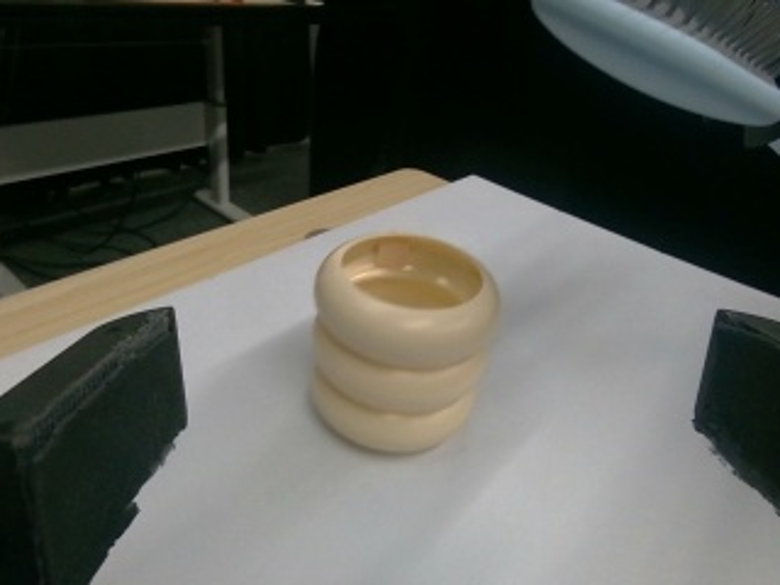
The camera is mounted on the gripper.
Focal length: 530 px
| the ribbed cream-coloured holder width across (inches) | 3.7 |
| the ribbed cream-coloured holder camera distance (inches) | 13.0 |
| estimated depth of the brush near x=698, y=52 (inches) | 6.5 |
